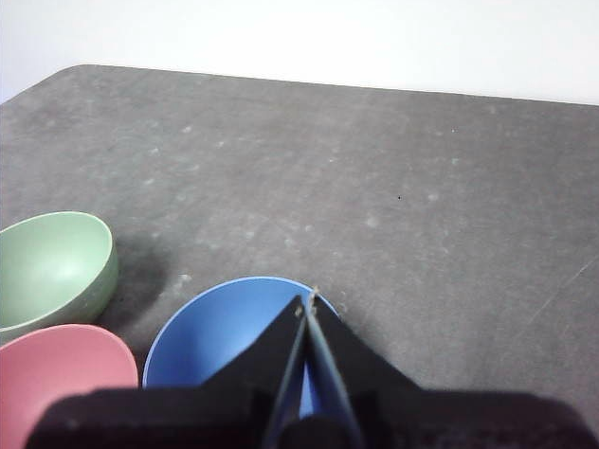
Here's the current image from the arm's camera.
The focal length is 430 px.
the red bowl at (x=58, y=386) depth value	0.364 meters
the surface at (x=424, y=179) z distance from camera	0.550 meters
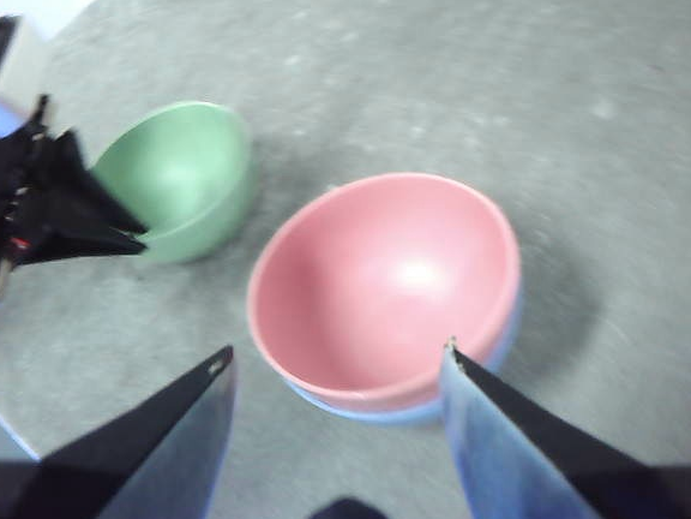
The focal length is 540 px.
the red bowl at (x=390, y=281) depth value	0.371 meters
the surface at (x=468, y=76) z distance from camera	0.487 meters
